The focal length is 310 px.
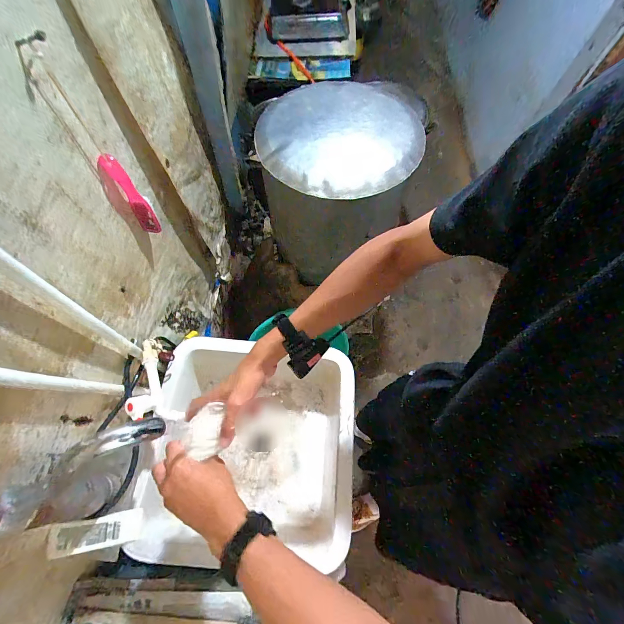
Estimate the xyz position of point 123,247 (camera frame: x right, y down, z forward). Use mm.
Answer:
(-381, -131, 617)

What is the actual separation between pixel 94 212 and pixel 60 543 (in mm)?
521

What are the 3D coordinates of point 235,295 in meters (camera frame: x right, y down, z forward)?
(-0.323, -0.071, 1.287)

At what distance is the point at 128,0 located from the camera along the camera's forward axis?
0.545 metres

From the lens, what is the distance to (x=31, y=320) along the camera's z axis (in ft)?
1.357

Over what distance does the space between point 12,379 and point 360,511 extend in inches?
44.85

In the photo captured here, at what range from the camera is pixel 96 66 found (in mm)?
504

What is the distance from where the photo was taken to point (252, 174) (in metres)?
1.340

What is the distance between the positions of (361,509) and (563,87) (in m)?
1.840

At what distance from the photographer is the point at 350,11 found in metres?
1.391

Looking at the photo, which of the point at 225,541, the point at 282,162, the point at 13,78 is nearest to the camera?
the point at 225,541

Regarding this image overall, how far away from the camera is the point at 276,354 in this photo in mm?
432

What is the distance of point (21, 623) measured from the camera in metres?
0.420

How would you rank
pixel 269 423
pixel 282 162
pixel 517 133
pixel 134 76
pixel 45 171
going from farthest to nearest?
pixel 517 133
pixel 269 423
pixel 282 162
pixel 134 76
pixel 45 171

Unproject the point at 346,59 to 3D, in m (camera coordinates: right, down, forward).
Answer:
(0.161, -1.191, 1.441)

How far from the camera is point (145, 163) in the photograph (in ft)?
2.170

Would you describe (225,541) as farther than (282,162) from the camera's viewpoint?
No

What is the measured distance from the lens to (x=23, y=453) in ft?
1.358

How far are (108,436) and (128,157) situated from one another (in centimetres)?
56.2

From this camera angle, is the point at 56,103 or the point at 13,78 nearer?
the point at 13,78

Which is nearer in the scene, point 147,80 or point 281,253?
point 147,80

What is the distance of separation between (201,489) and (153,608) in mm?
338

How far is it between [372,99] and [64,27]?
65.2 centimetres
